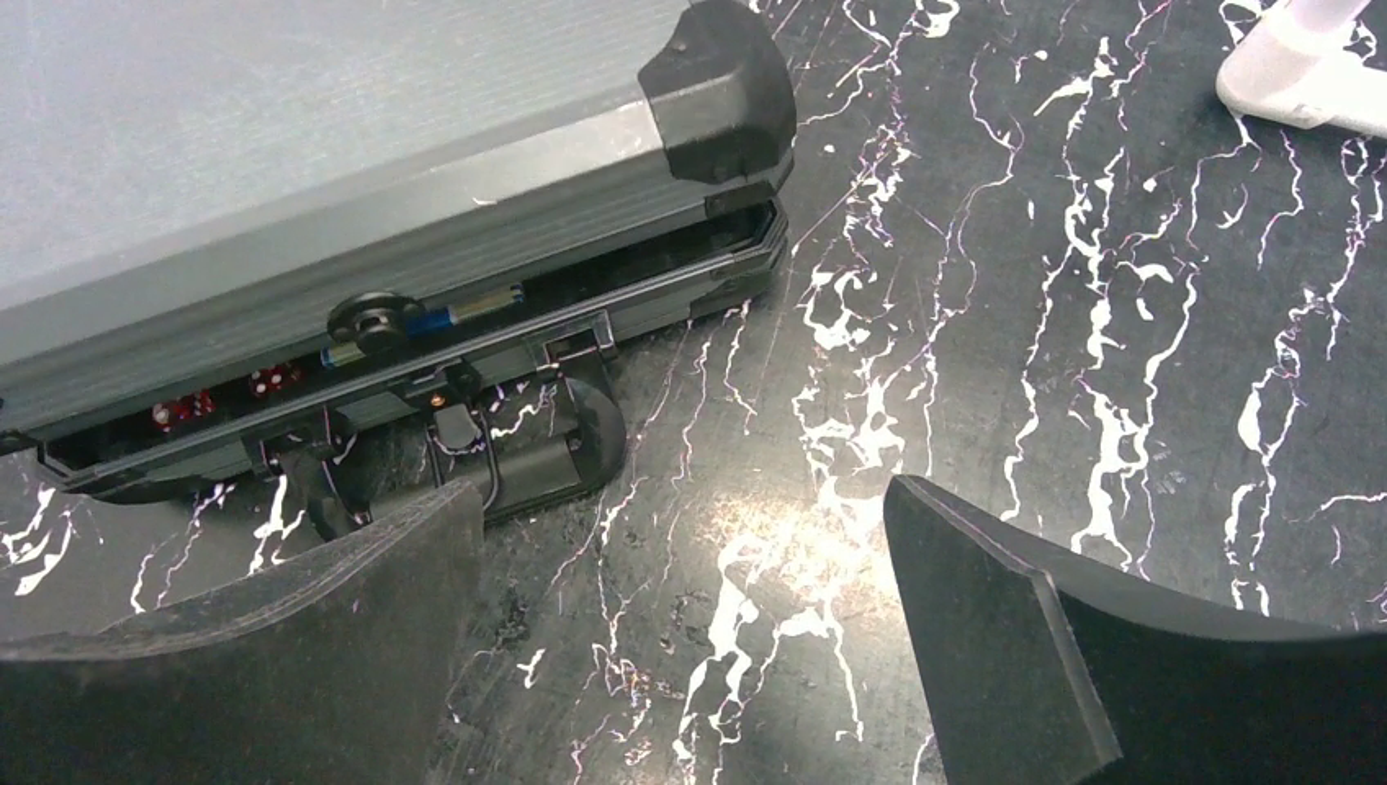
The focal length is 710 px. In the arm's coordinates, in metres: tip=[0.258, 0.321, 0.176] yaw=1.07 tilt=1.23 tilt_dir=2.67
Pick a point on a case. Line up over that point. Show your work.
Case: pixel (314, 172)
Where the gripper would land: (724, 576)
Gap right in the image ≈ -0.120 m
Gap up in the image ≈ 0.113 m
Image right, in the arm's axes = (cos(yaw), sin(yaw)) = (cos(1.07), sin(1.07)) = (0.480, 0.877)
Image up, in the arm's axes = (-sin(yaw), cos(yaw)) = (-0.877, 0.480)
Move = gap right × image right + gap up × image up = -0.120 × (0.480, 0.877) + 0.113 × (-0.877, 0.480) = (-0.157, -0.051) m
New position = tip + move = (0.258, 0.321) + (-0.157, -0.051) = (0.101, 0.270) m
Length of the move = √((-0.157)² + (-0.051)²) = 0.165 m
Already lined up (within 0.02 m)? 0.165 ≥ 0.02, so no
